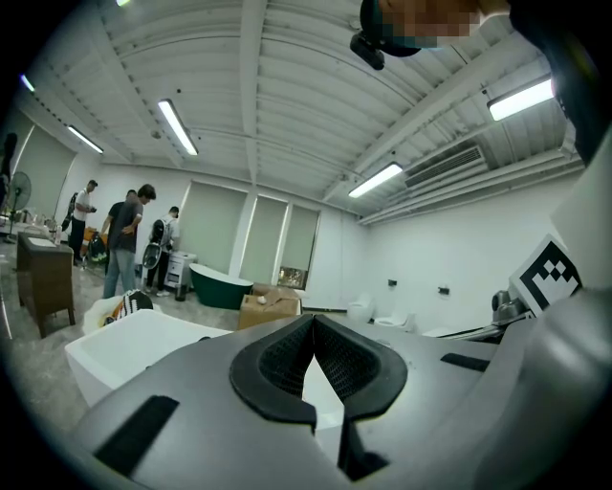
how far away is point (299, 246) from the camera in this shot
~135.1 in

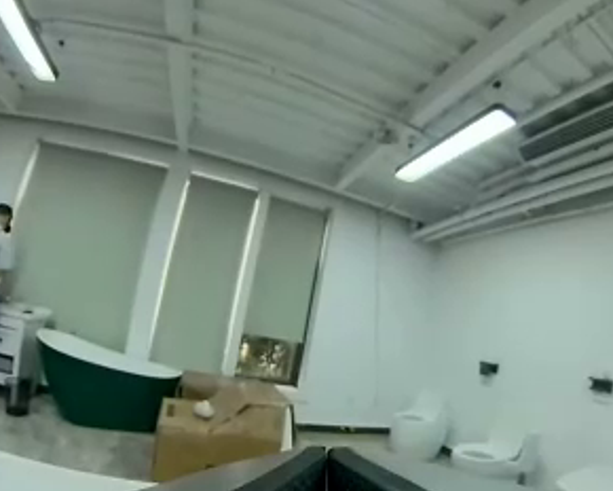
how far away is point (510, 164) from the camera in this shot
~101.3 in

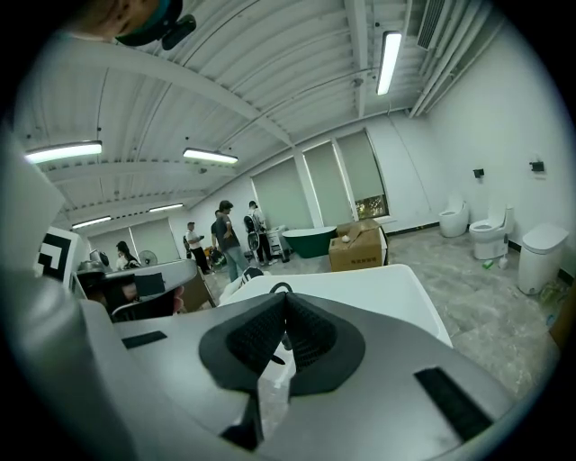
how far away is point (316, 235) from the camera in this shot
~105.6 in

